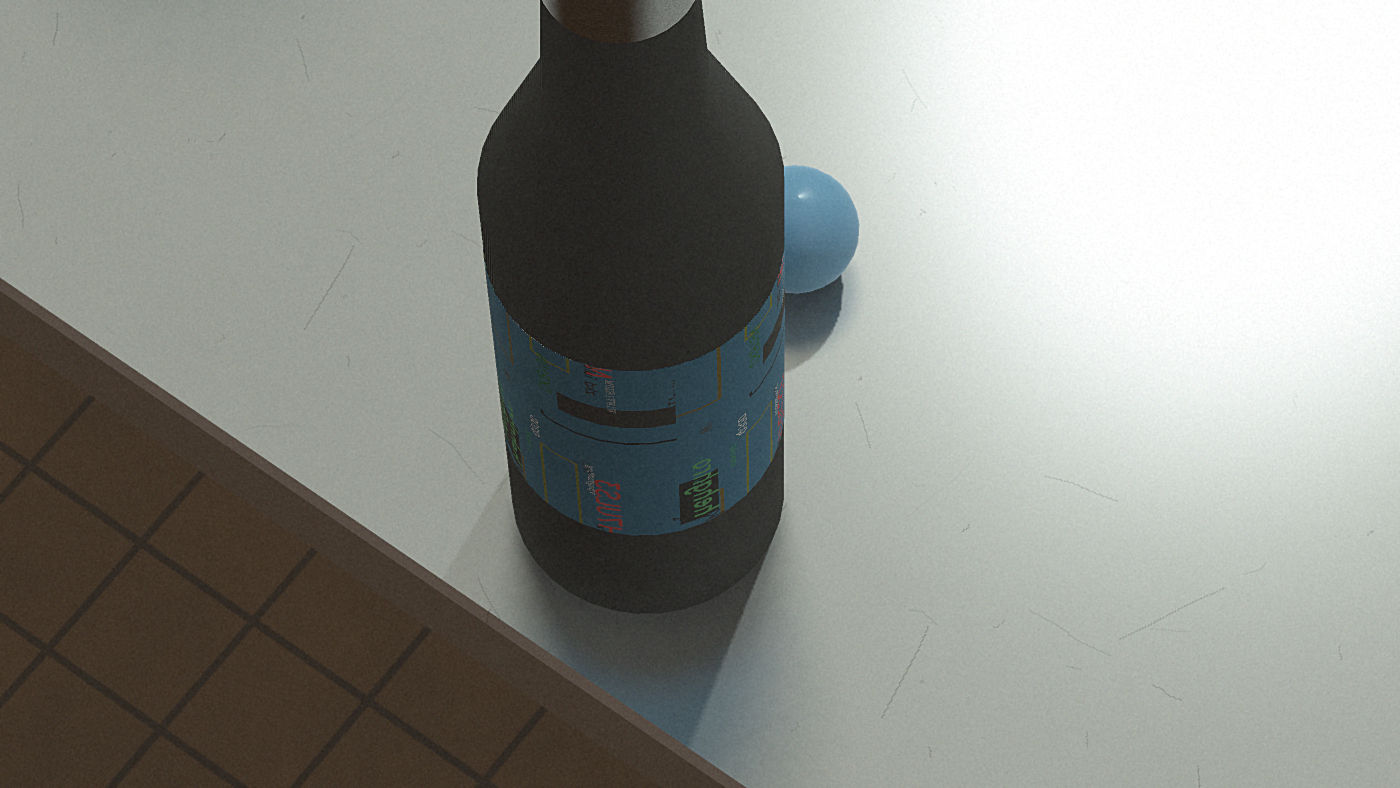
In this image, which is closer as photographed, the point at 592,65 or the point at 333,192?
the point at 592,65

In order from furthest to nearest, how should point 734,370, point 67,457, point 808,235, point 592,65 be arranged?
point 67,457, point 808,235, point 734,370, point 592,65

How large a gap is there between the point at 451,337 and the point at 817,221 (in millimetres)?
87

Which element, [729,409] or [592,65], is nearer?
[592,65]

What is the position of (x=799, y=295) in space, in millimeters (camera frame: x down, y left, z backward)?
(-22, -22, -1085)

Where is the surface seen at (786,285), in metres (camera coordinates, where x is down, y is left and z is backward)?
(-0.024, -0.019, -1.070)

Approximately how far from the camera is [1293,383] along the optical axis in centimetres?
107.3

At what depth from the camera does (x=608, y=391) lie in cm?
95.6

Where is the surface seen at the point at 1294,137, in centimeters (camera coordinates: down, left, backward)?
(-5.8, -13.5, -110.1)

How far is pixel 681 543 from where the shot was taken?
1020 millimetres

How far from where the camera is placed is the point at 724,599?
3.448ft

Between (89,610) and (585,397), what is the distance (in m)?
1.014

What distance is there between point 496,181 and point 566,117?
0.122ft

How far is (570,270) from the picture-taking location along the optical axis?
0.922m

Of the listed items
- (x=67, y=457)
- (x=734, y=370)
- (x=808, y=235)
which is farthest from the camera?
(x=67, y=457)

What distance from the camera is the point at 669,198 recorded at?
2.980ft

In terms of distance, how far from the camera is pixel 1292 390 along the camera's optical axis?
3.517 feet

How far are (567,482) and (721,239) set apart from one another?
98mm

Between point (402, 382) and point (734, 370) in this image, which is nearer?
point (734, 370)

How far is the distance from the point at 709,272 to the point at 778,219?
0.021 meters

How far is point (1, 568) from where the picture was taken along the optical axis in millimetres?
1956

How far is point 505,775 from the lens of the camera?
6.270 ft

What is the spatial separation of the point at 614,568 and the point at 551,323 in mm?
105
